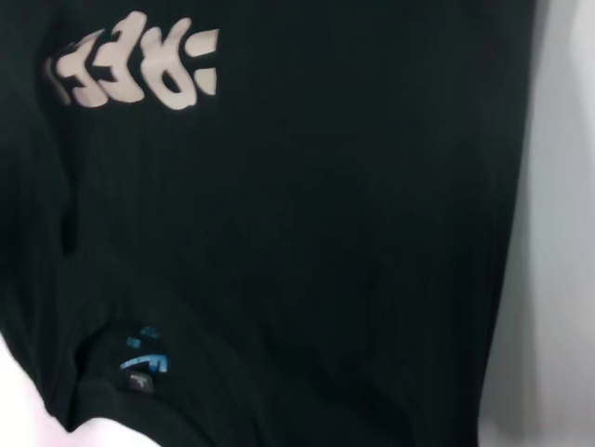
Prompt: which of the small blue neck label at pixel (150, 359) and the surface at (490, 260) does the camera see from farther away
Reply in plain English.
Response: Of the two, the small blue neck label at pixel (150, 359) and the surface at (490, 260), the farther is the small blue neck label at pixel (150, 359).

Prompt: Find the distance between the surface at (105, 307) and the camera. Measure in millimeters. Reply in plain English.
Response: In this image, the depth of the surface at (105, 307) is roughly 346 mm.

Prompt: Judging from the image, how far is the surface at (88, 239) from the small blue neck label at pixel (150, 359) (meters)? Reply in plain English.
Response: In the real scene, the surface at (88, 239) and the small blue neck label at pixel (150, 359) are separated by 0.089 m, point to point.

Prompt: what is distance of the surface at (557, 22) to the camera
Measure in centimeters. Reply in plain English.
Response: In this image, the depth of the surface at (557, 22) is roughly 18.2 cm.

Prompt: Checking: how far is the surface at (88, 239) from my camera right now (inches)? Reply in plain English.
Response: Along the camera's viewing axis, the surface at (88, 239) is 14.0 in out.

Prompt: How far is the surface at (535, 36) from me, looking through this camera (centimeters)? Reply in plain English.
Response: The surface at (535, 36) appears at a camera distance of 18.7 cm.

